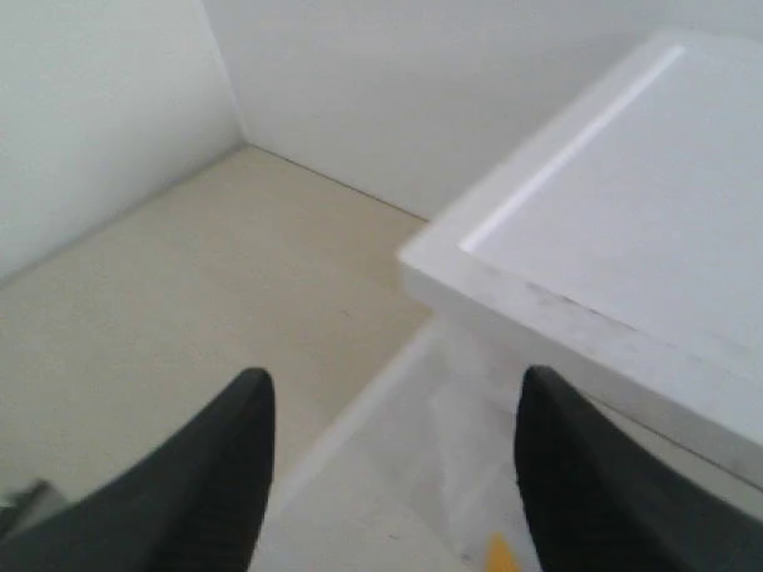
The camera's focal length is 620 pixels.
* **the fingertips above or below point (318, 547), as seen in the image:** above
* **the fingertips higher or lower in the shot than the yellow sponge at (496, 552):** higher
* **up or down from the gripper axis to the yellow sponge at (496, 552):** down
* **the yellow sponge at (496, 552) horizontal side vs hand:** right
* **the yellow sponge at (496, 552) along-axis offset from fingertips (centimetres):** 19
